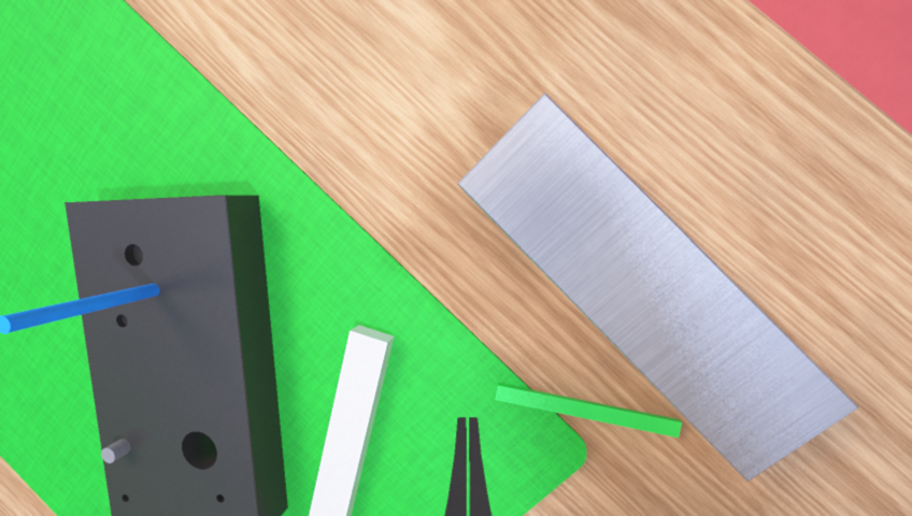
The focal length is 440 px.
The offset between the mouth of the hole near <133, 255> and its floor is 5 mm.
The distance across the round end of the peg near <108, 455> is 9 mm.
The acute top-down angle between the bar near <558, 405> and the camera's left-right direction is 7°.
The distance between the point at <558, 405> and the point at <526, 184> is 119 mm.
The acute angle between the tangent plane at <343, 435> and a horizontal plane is 0°.
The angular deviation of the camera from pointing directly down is 13°.
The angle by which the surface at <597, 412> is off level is 1°.
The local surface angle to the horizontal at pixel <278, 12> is 0°.
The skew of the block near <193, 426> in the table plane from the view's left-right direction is 88°.
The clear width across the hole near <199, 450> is 22 mm.
